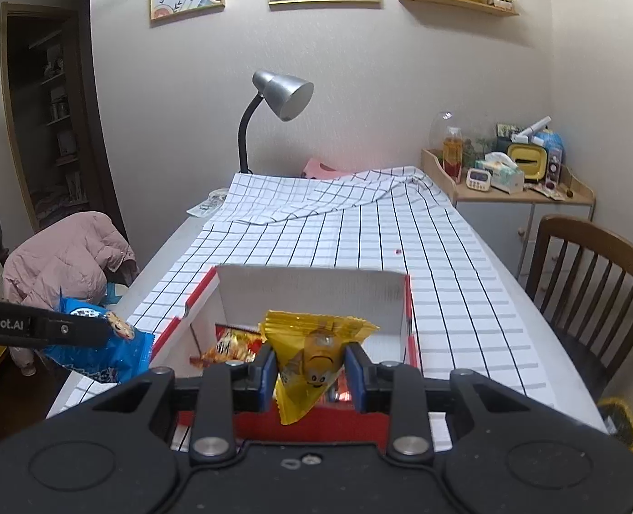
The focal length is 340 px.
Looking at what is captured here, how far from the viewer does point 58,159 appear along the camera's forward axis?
2.54 m

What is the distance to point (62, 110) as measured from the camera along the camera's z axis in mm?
2215

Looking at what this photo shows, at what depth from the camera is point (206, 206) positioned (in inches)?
40.74

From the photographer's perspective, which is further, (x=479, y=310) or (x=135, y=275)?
(x=135, y=275)

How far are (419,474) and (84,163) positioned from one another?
3.17m

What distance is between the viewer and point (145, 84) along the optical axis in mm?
1062

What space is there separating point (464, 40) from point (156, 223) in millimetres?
1443

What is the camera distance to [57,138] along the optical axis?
2.58 meters

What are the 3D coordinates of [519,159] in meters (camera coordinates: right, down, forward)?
(0.730, -0.357, 1.029)

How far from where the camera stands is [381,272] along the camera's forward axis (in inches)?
17.56

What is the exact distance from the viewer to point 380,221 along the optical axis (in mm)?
856

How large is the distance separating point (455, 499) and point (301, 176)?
1.16 m

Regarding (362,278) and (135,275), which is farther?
(135,275)

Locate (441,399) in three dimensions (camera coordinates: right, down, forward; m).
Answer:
(0.035, 0.040, 0.084)

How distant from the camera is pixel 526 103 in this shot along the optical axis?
1.06 meters

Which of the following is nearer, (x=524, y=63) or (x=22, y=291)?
(x=22, y=291)

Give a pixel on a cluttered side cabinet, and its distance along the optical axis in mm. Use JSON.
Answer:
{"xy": [510, 173], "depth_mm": 923}

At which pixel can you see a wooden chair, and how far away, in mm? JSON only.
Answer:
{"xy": [593, 287], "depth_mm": 789}

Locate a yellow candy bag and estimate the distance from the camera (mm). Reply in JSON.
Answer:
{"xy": [311, 355], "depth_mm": 133}

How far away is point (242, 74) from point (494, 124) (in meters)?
0.96
